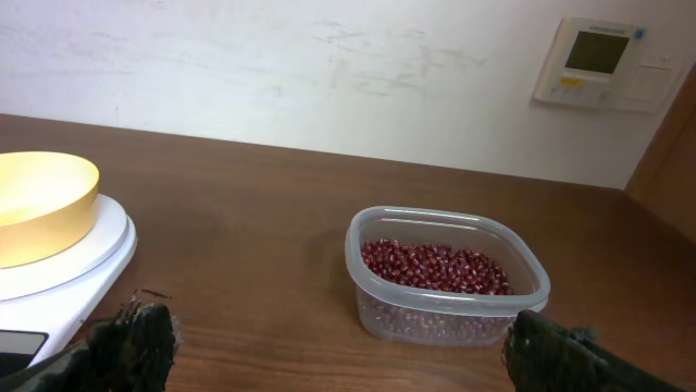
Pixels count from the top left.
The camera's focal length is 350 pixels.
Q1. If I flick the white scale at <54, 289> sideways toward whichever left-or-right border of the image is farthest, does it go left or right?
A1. right

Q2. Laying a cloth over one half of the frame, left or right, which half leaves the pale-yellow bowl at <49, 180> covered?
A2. left

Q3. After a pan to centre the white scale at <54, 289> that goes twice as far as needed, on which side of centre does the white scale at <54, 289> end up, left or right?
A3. right

